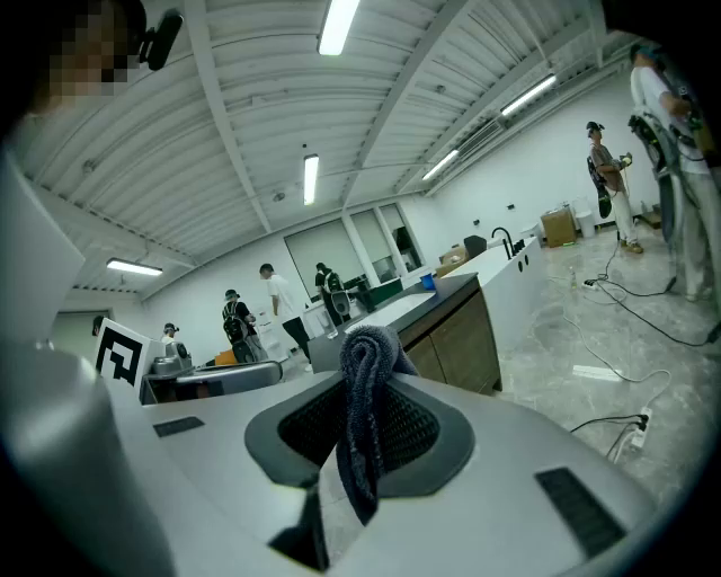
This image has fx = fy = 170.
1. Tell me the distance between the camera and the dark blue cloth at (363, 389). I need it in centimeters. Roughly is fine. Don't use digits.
eight centimetres
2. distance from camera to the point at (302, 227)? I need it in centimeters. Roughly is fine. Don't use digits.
four hundred four centimetres
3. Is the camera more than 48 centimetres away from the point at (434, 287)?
yes
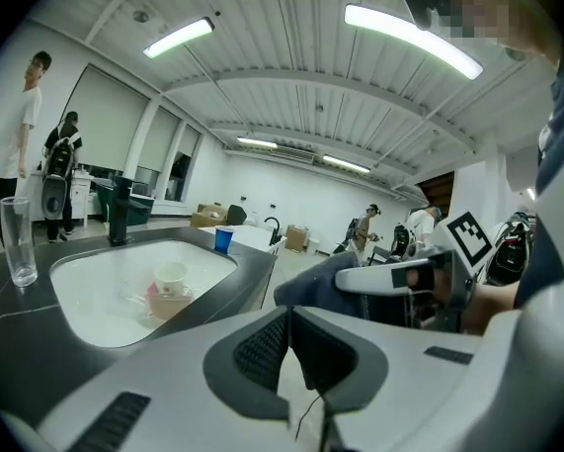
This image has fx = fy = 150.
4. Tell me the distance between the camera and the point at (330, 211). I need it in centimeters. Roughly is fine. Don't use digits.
four hundred seventy-six centimetres
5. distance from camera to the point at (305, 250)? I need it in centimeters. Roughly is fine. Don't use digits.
four hundred sixty-seven centimetres
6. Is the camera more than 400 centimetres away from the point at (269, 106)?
no
